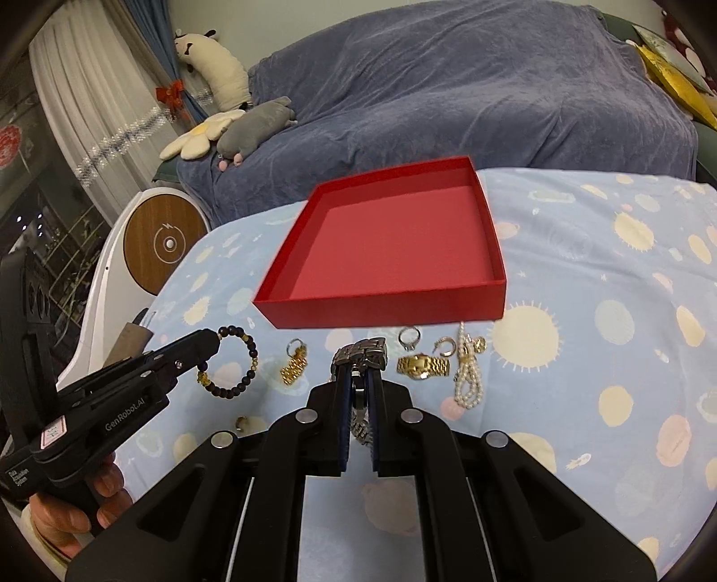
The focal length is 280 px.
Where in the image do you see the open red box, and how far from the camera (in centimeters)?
(386,309), 23.7 centimeters

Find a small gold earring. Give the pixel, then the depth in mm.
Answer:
(242,421), 237 mm

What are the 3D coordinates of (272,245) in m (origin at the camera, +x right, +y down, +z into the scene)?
(-0.143, -0.076, 0.440)

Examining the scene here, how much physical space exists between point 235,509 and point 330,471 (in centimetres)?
3.0

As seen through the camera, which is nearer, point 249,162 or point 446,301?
point 446,301

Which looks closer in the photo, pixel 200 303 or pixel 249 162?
pixel 200 303

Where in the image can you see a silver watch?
[361,354]

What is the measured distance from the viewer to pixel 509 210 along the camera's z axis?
0.974 ft

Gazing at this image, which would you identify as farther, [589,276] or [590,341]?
[589,276]

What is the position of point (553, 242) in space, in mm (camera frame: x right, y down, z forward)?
(211, -52, 242)

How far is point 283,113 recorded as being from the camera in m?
1.11

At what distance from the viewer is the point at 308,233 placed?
385 mm

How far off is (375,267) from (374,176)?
161mm

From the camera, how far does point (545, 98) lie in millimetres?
565

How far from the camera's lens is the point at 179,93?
42.32 inches

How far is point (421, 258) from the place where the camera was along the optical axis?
30.2 cm

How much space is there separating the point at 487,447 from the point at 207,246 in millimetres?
656

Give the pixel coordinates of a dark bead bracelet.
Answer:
[242, 367]

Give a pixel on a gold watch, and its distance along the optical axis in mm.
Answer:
[424,366], 214 mm

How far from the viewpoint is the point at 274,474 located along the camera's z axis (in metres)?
0.06

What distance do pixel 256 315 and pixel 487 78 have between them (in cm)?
114.7

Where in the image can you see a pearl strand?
(468, 378)

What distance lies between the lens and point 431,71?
833mm
